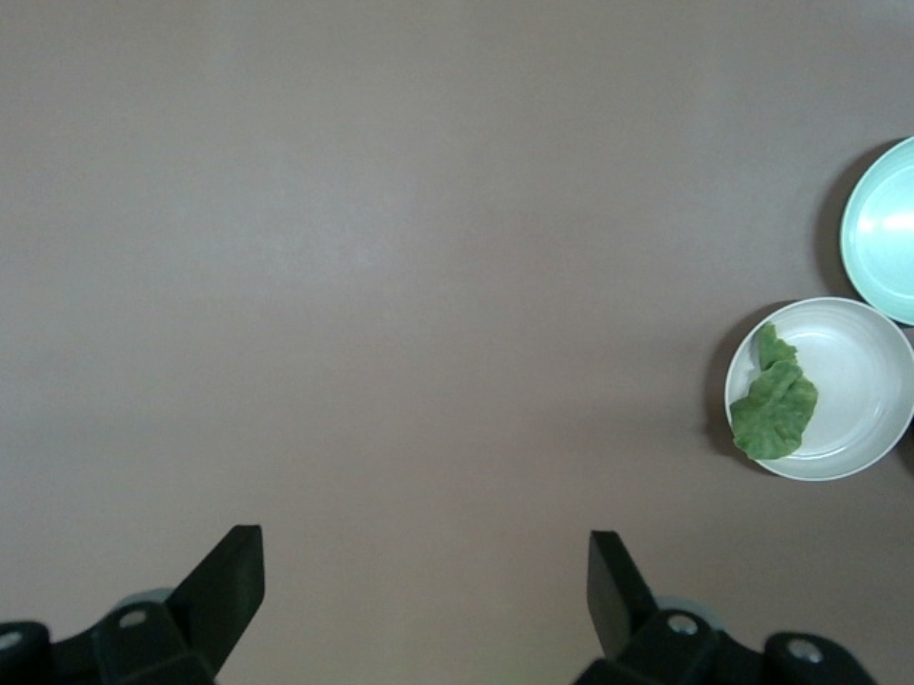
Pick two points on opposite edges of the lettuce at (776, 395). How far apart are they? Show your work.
True size ~ 12.6 cm
Opposite edges: (753, 460), (794, 349)
Size in the image = sqrt((794 - 753)**2 + (460 - 349)**2) = 118 px
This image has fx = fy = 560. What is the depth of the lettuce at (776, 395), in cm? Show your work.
Distance from the camera = focal length * true size / size in the image = 560 * 12.6 / 118 = 59.8 cm
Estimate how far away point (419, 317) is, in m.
0.61
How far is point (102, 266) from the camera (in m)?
0.63
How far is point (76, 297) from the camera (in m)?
0.63
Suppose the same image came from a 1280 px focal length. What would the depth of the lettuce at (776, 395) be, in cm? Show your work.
Distance from the camera = focal length * true size / size in the image = 1280 * 12.6 / 118 = 136.7 cm
